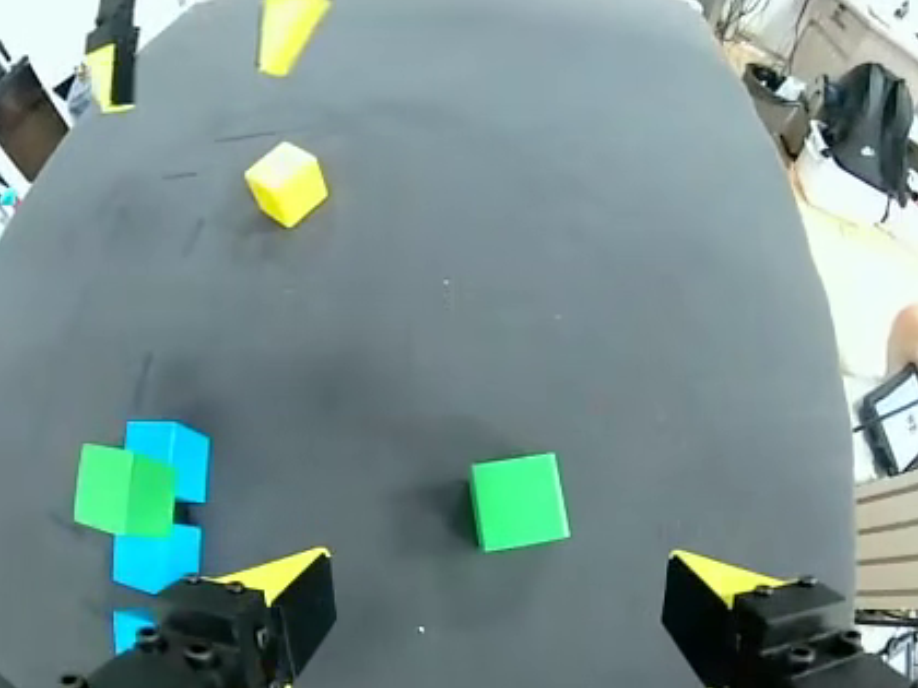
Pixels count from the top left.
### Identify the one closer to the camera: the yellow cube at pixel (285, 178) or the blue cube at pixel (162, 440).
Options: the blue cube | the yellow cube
the blue cube

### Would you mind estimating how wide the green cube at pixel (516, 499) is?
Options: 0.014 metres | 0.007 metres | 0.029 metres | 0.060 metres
0.029 metres

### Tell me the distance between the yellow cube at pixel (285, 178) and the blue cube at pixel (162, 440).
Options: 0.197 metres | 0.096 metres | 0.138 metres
0.138 metres

